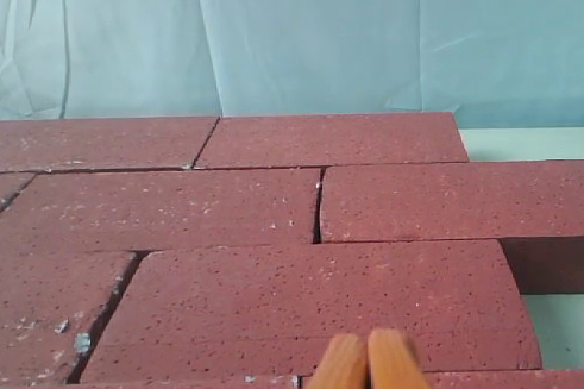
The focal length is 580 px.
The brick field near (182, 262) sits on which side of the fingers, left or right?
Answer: Left
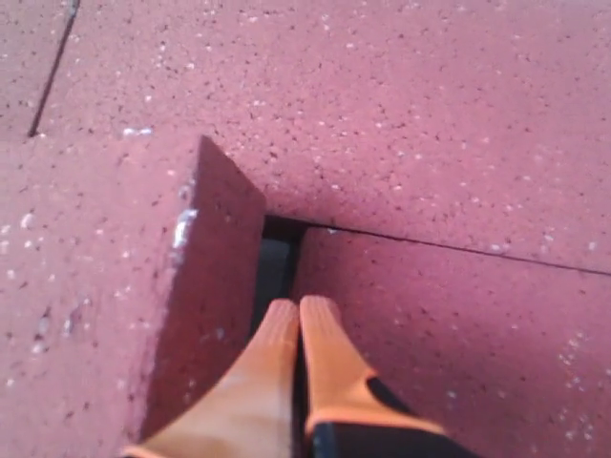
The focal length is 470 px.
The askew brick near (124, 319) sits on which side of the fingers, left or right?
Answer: Left
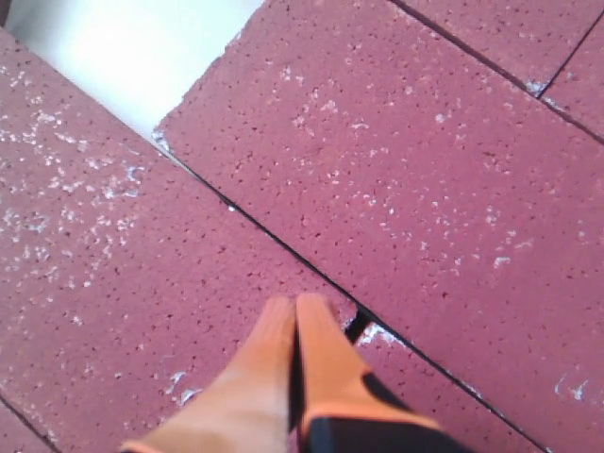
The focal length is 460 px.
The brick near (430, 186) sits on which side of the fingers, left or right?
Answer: Right
